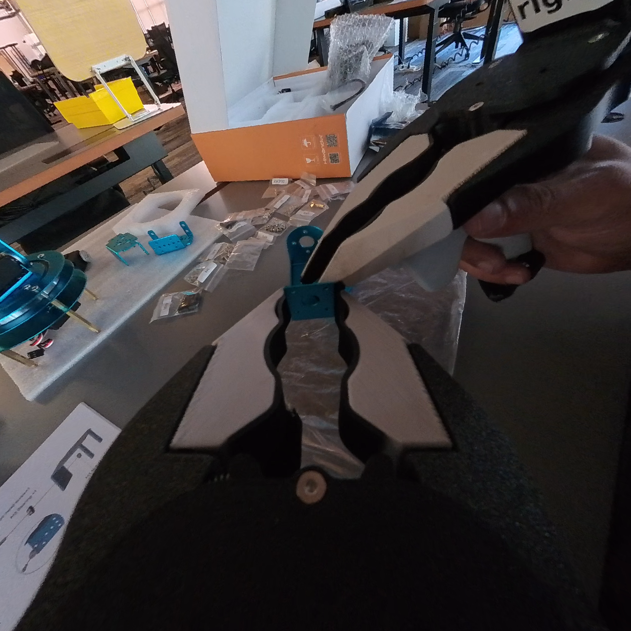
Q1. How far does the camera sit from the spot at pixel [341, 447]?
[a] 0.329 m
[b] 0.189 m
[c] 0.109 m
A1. [b]

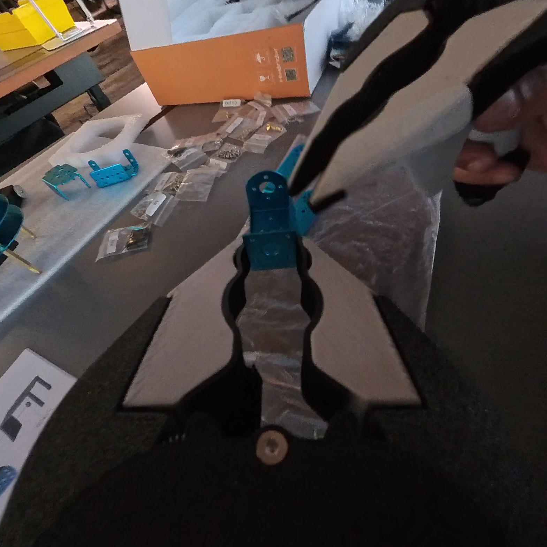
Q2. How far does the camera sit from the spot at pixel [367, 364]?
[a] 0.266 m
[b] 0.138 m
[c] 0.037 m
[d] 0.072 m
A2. [d]

